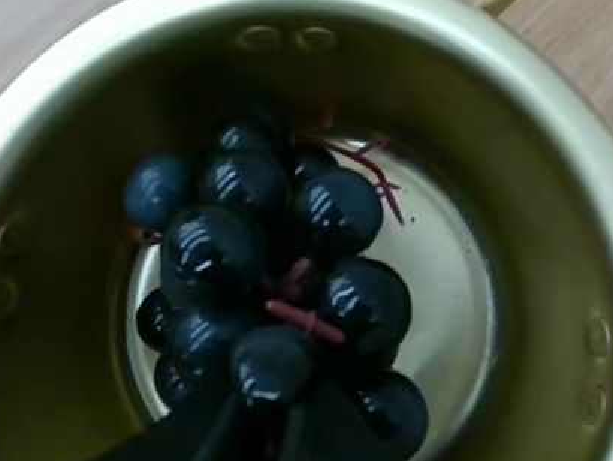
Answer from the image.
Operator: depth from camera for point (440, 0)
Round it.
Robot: It's roughly 0.12 m from the lens.
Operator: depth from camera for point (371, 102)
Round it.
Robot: It's roughly 0.17 m from the lens.
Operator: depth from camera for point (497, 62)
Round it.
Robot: It's roughly 0.12 m from the lens.
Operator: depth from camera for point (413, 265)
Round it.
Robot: It's roughly 0.19 m from the lens.
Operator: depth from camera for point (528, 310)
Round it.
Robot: It's roughly 0.16 m from the lens.
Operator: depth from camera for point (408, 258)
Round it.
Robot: It's roughly 0.19 m from the lens.
